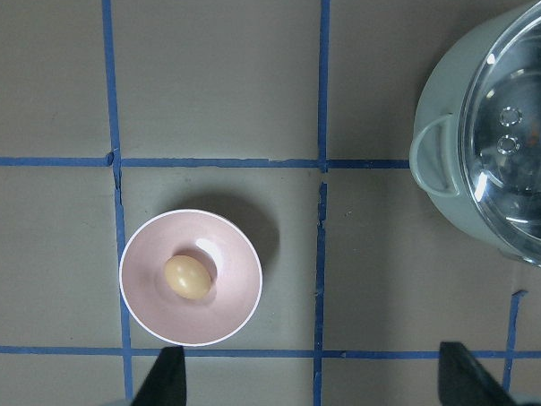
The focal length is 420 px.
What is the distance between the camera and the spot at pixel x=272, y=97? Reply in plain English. From the look of it, the spot at pixel x=272, y=97 is 46.8 centimeters from the camera.
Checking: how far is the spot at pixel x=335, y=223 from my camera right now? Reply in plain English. In this image, the depth of the spot at pixel x=335, y=223 is roughly 48.9 centimeters.
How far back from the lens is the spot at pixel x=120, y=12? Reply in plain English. In camera coordinates, the spot at pixel x=120, y=12 has a depth of 45.7 centimeters.
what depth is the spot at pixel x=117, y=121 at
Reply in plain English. The distance between the lens and the spot at pixel x=117, y=121 is 47.5 centimeters.
